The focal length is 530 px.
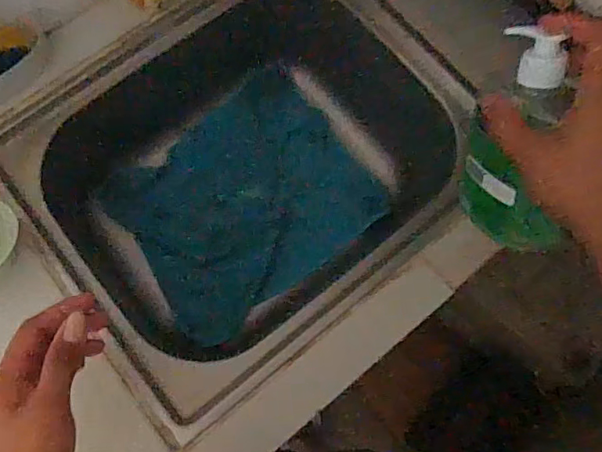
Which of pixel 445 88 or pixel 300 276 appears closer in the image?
pixel 445 88

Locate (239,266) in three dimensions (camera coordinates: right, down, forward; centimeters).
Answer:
(-8.7, 5.7, 74.6)

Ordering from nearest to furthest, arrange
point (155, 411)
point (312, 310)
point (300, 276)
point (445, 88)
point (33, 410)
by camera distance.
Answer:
1. point (33, 410)
2. point (155, 411)
3. point (312, 310)
4. point (445, 88)
5. point (300, 276)

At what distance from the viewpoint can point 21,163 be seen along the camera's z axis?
55.5 cm

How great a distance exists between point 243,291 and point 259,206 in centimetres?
12.7

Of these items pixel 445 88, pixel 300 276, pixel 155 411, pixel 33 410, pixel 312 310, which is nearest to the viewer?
pixel 33 410

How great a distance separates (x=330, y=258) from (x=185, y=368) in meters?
0.303

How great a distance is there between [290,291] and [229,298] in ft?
0.282

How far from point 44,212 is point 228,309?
282mm

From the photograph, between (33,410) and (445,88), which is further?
(445,88)

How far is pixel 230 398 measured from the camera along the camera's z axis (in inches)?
20.66

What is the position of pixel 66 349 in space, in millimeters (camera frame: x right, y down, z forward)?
(-163, 86, 354)

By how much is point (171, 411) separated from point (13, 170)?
30.9 centimetres

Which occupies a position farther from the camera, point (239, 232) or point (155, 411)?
point (239, 232)

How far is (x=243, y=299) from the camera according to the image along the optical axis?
733 millimetres

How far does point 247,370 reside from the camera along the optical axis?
53.4 centimetres

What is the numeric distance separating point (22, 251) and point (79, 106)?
185mm

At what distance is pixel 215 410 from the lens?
51.8 cm

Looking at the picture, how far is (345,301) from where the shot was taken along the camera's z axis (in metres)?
0.565

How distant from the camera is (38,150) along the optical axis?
564 mm

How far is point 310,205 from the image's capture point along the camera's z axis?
2.567ft

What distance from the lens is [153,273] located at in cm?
70.8

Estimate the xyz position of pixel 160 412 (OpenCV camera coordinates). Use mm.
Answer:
(-135, 178, 500)
